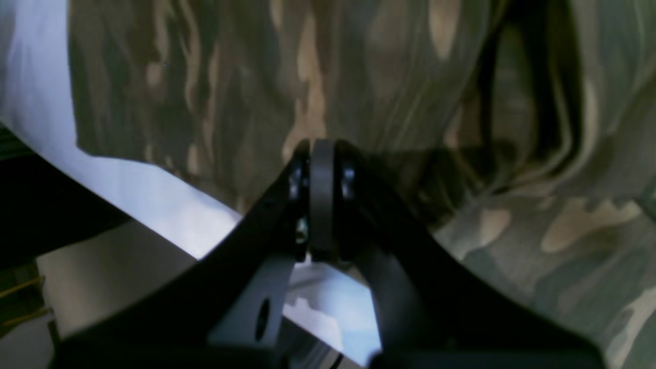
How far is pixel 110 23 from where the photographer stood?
176 mm

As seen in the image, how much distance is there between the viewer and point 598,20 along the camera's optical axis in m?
0.08

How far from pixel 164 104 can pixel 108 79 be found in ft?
0.18

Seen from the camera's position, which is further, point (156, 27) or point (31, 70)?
point (31, 70)

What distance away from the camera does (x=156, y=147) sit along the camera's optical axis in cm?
18.6

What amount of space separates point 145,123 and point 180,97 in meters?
0.04

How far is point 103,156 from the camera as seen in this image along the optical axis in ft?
0.69

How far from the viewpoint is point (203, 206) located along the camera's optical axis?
0.18 meters

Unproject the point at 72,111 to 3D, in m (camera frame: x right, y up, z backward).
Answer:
(-0.208, 0.059, -0.225)

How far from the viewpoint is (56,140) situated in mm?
245

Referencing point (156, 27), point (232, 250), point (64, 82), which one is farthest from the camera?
point (64, 82)

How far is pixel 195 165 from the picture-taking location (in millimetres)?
175

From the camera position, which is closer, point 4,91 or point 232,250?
point 232,250

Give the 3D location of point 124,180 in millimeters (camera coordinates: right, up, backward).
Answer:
(-155, 4, -212)

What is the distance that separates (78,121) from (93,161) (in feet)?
0.11

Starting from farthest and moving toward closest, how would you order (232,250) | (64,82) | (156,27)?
(64,82)
(156,27)
(232,250)

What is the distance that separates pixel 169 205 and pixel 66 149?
13.4 cm

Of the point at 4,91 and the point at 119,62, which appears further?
the point at 4,91

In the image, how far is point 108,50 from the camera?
18.2 cm

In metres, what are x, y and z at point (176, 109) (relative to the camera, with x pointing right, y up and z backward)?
(-0.093, 0.046, -0.171)

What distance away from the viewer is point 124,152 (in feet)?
0.66

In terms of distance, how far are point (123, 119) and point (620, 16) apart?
25.2cm

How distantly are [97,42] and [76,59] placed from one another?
0.03 metres
